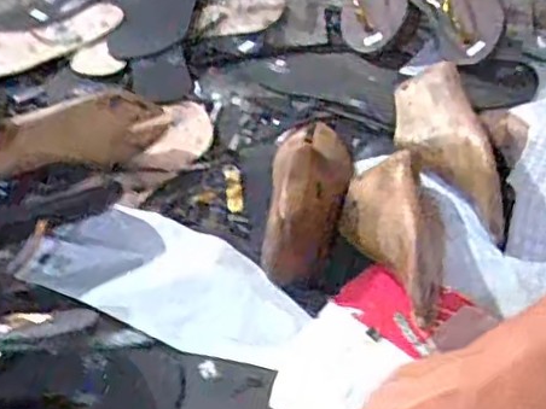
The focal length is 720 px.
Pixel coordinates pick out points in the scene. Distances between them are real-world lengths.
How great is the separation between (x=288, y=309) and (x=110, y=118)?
0.944 ft

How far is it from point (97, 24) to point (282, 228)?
1.520ft

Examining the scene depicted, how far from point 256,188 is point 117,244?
0.537ft

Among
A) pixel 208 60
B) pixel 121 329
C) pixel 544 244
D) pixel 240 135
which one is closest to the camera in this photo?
pixel 121 329

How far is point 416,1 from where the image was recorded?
1.032m

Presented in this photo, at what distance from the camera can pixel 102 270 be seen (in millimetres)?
673

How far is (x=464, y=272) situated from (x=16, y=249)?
42.3cm

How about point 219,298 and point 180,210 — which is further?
point 180,210

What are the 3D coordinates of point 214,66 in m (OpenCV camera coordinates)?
(-0.075, -0.177, 0.927)

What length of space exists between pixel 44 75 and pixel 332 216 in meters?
0.453

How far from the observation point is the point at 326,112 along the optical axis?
849 millimetres

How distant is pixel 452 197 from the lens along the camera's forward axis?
2.461 ft

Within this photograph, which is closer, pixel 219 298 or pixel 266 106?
pixel 219 298

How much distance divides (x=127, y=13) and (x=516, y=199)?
0.571 metres

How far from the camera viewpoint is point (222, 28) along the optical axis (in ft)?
3.282

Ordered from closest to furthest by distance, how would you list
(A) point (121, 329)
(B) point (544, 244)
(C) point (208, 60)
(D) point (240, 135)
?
1. (A) point (121, 329)
2. (B) point (544, 244)
3. (D) point (240, 135)
4. (C) point (208, 60)

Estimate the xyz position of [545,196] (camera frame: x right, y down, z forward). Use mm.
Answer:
(287, -9, 754)

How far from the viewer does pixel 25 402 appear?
557 mm

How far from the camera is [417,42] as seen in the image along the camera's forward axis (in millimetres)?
1003

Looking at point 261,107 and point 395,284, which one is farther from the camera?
point 261,107

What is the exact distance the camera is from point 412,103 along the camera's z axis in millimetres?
820

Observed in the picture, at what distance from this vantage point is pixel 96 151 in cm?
75.9

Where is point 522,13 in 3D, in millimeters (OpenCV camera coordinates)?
(373, -286, 1071)
